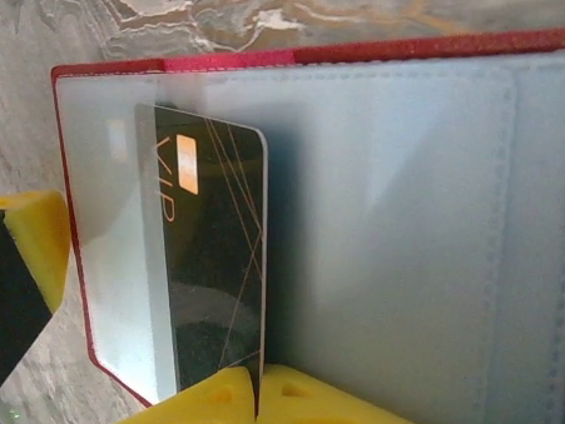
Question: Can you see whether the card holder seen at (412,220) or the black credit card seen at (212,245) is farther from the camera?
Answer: The black credit card.

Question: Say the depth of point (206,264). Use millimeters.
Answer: 104 mm.

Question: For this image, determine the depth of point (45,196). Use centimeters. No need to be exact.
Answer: 15 cm.

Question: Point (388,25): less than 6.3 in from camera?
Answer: Yes.

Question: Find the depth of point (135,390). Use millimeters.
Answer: 153 mm.

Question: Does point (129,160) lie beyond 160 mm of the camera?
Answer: No.

